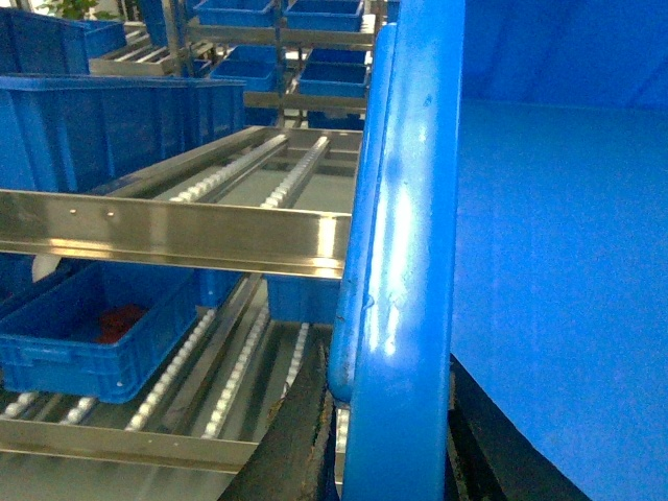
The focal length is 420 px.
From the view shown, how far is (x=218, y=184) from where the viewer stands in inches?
33.63

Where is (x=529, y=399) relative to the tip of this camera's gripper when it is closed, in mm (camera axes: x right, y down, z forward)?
(87, 49, 118)

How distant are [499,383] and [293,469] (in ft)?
0.577

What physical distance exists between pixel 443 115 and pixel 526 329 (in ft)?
0.572

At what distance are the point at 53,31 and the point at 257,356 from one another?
1.080 meters

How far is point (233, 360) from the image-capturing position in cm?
122.4

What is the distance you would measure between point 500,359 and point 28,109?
2.156 ft

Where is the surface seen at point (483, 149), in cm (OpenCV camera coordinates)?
(8.7, -7.0, 26.5)

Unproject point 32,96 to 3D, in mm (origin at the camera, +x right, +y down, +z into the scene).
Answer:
(-411, -217, 551)

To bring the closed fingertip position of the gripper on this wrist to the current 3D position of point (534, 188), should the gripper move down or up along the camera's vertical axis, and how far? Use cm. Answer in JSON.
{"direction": "up", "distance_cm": 6.7}

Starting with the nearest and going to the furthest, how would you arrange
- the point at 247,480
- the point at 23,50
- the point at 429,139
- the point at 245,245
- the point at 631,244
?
the point at 247,480, the point at 429,139, the point at 631,244, the point at 245,245, the point at 23,50

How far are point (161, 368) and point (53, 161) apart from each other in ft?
2.491

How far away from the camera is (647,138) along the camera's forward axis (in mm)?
272

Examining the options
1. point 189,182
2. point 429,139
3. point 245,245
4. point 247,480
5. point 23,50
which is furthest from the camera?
point 23,50

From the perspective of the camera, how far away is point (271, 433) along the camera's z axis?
7.5 cm

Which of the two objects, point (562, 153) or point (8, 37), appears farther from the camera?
point (8, 37)

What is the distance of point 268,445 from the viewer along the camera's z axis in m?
0.072

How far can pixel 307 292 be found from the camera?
1316mm

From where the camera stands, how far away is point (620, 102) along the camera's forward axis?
0.901 feet

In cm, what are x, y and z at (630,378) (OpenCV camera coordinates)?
(15.2, 6.3, 22.4)

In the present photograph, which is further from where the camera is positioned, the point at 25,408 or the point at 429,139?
the point at 25,408

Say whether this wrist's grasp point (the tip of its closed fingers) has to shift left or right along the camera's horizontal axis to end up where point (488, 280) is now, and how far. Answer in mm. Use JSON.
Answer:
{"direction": "right", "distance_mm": 73}

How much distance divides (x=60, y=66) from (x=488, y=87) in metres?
1.387

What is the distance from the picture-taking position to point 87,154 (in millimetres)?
649

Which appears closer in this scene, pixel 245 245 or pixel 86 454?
pixel 245 245

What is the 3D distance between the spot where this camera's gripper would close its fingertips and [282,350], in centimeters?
121.7

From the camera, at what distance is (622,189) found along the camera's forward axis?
25.8cm
